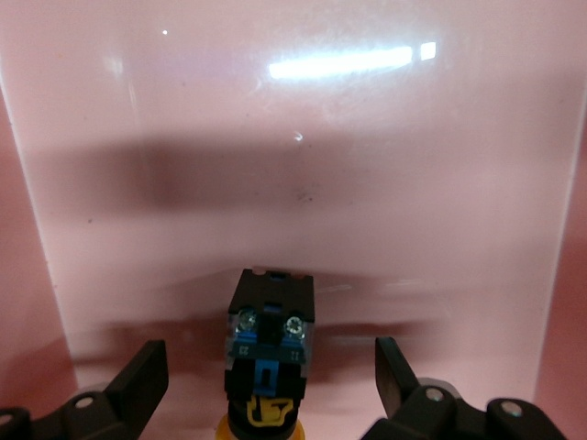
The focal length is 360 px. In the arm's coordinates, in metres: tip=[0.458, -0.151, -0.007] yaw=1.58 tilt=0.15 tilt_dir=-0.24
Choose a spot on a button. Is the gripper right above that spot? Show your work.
Button: pixel (268, 352)
Going straight down, the gripper lands at: (272, 350)
Gap right in the picture ≈ 0.002 m
Gap up in the picture ≈ 0.025 m
Picture right, in the arm's axes = (cos(yaw), sin(yaw)) = (cos(1.58), sin(1.58)) = (-0.009, 1.000)
Picture up, in the arm's axes = (-sin(yaw), cos(yaw)) = (-1.000, -0.009)
Move = gap right * picture right + gap up * picture up = 0.002 * (-0.009, 1.000) + 0.025 * (-1.000, -0.009) = (-0.025, 0.002) m
New position = tip + move = (0.458, -0.151) + (-0.025, 0.002) = (0.433, -0.149) m
Length of the move = sqrt((-0.025)^2 + 0.002^2) = 0.025 m
Lined up (within 0.02 m)? 0.025 >= 0.02, so no
